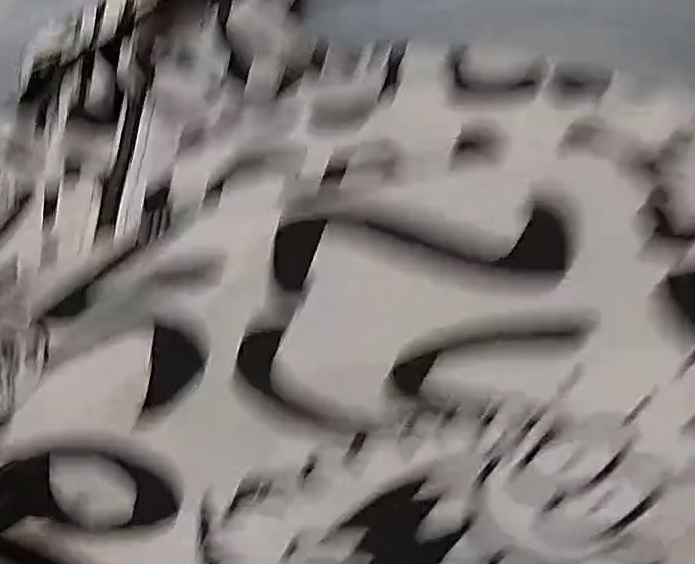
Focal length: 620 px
(1) Range to the spot at (54, 230)? Reply in plain English.
Solution: Estimated at 29.9 centimetres.
(2) Which is at a greater distance from the camera, the spot at (284, 314) or the spot at (168, 106)? Reply in plain English.
Solution: The more distant is the spot at (168, 106).
(3) What's farther from the viewpoint: the spot at (375, 253) or the spot at (172, 245)? Reply in plain English.
Solution: The spot at (172, 245) is more distant.
(4) Find the distance between the spot at (635, 98) and the camera. Reply in plain English.
Solution: Roughly 25.0 centimetres from the viewpoint.
